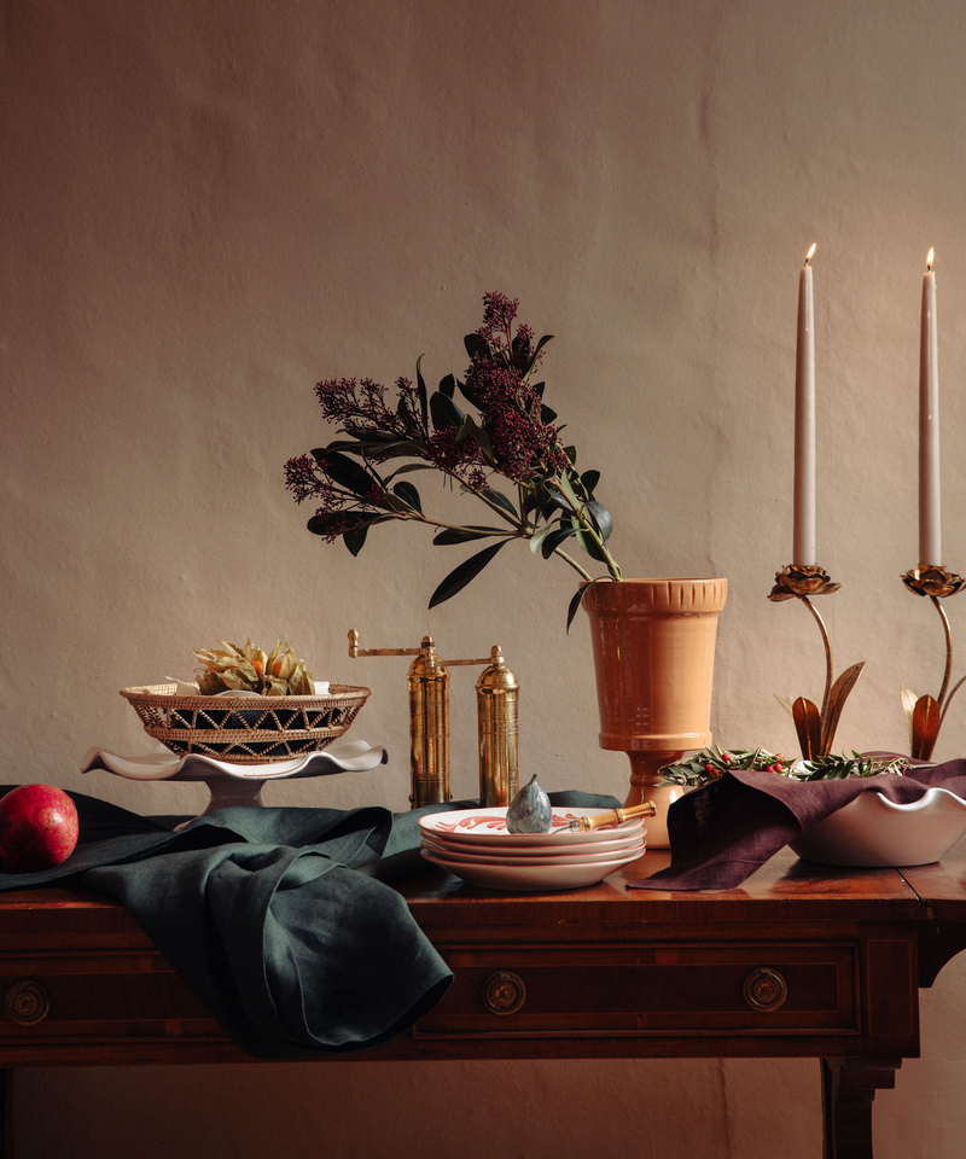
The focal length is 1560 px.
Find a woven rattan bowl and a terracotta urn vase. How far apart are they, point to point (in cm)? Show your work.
Woven rattan bowl: at (246, 721), depth ~ 150.9 cm
Terracotta urn vase: at (655, 676), depth ~ 150.6 cm
Gap in the image plane ~ 39.6 cm
Depth gap = 150.9 - 150.6 = 0.3 cm
Straight-line distance = sqrt(gap in the image plane**2 + depth gap**2) = sqrt(39.6**2 + 0.3**2) = 39.6 cm
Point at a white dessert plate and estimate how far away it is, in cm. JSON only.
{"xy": [499, 832], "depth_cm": 140.8}
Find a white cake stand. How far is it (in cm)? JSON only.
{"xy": [236, 774], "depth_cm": 148.8}
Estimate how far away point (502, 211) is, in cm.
182.6
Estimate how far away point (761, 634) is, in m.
1.806
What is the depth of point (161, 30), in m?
1.839
